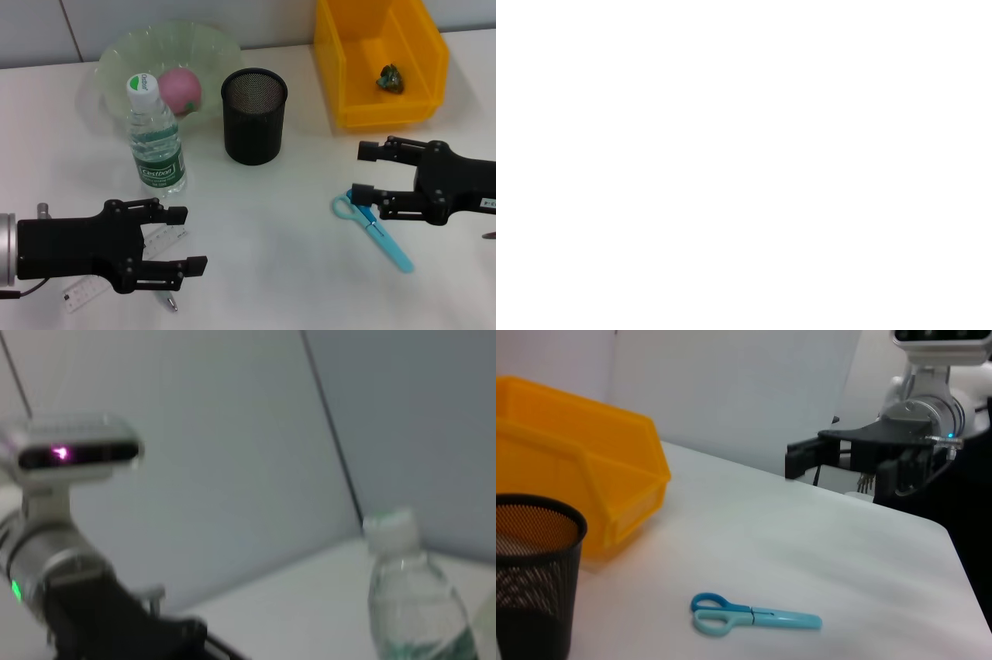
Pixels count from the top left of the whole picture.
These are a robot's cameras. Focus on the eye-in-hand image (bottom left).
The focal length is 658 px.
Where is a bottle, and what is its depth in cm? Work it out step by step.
Pixel: (426, 645)
Edge pixels: (372, 636), (464, 609)
Span in the image = sqrt((464 - 372)**2 + (636 - 609)**2) = 96 px
Actual span ~ 5.8 cm
Distance = focal length * actual span / span in the image = 658 * 5.8 / 96 = 39.8 cm
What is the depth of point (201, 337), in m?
0.900
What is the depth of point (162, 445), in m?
0.884
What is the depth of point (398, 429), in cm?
83.4
